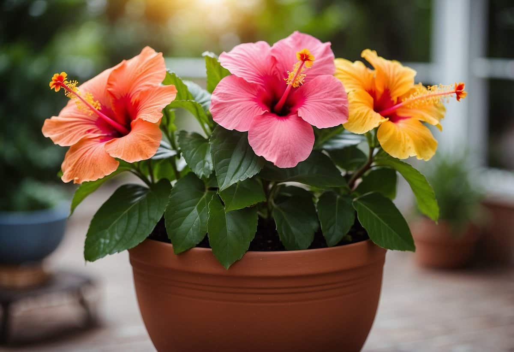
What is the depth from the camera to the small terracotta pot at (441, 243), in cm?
245.7
